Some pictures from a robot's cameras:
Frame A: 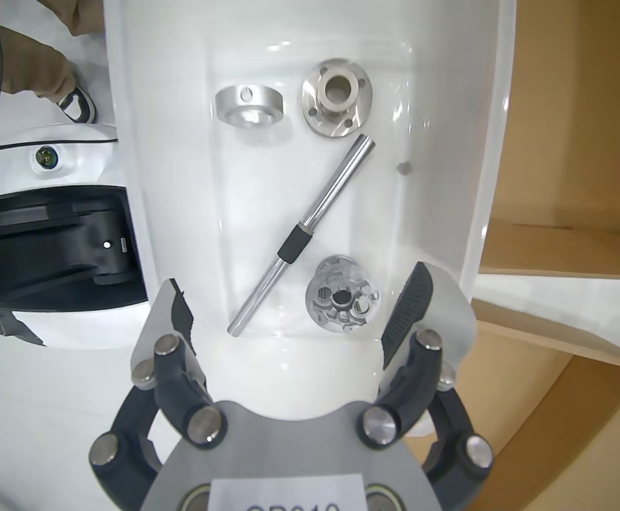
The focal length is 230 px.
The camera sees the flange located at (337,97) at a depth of 187 millimetres.
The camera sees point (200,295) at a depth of 247 millimetres.
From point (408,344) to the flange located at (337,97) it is 193 millimetres.
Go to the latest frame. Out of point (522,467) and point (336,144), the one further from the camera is point (522,467).
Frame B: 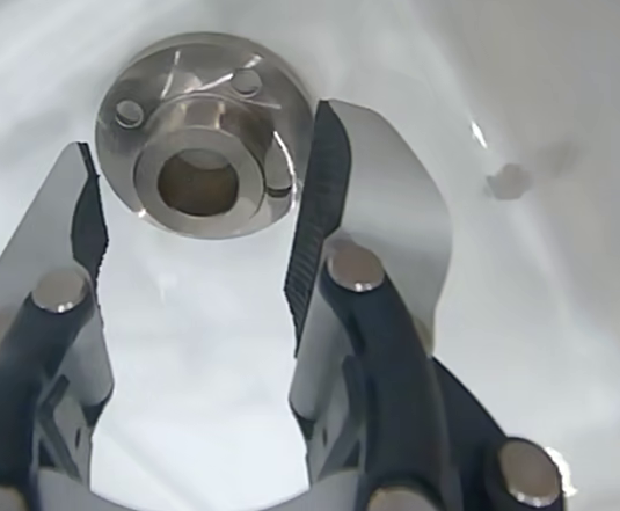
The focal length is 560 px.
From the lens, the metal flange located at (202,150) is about 129 millimetres away.
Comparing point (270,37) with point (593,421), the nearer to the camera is point (270,37).
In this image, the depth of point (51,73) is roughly 139 millimetres.
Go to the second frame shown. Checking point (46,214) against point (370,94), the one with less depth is point (46,214).
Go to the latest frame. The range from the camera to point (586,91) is 149 millimetres.
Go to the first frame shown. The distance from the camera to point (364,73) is 187 millimetres.
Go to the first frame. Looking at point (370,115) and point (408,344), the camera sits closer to point (408,344).
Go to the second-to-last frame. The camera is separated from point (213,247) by 239 millimetres.
